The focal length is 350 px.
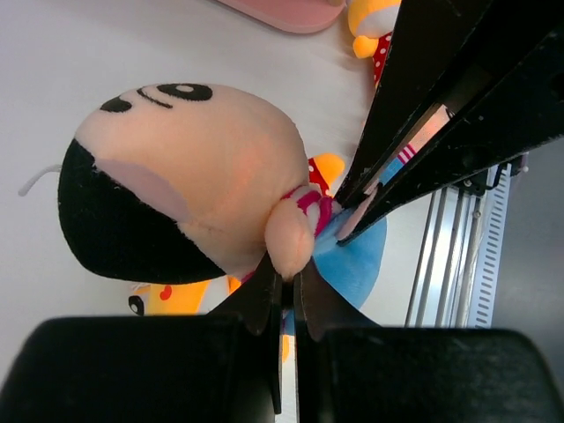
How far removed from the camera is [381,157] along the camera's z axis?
4.89 inches

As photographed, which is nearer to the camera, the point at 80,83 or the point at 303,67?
the point at 80,83

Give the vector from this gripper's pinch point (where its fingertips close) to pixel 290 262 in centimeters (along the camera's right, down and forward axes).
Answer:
(0.0, -0.3, -4.1)

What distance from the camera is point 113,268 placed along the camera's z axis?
0.434 feet

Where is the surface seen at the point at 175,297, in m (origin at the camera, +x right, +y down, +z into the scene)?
(-0.116, 0.089, 0.359)

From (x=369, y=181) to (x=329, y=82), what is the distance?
0.469 metres

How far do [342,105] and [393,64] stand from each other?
0.473 m

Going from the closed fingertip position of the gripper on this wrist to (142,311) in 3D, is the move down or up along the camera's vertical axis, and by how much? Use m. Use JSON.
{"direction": "down", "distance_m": 0.096}

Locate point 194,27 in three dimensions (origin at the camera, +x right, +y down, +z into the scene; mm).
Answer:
(-144, -289, 535)

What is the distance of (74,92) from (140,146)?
46.4cm

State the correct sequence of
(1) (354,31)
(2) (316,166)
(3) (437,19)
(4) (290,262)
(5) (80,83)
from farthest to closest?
(1) (354,31) > (5) (80,83) > (2) (316,166) > (4) (290,262) > (3) (437,19)

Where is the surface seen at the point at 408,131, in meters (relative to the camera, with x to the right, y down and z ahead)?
(0.041, -0.027, 0.115)

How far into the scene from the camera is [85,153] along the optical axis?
11.1 cm

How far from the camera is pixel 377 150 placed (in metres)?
0.124

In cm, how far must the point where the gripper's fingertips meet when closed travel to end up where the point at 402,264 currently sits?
40.3

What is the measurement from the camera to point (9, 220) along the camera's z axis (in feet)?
1.378

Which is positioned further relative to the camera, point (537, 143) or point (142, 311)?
point (142, 311)

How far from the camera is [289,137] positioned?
14.0 centimetres

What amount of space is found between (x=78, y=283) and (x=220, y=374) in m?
0.465

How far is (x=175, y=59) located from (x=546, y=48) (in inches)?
20.98

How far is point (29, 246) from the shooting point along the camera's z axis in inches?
16.46

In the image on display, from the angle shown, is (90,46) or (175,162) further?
(90,46)

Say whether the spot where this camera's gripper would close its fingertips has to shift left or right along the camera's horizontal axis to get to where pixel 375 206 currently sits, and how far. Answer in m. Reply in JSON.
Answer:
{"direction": "right", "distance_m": 0.034}

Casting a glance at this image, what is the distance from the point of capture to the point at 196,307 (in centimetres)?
36.0

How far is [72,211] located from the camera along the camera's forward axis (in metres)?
0.117

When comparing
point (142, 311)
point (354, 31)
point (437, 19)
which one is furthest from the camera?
point (354, 31)

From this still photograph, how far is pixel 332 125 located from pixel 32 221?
1.422 ft
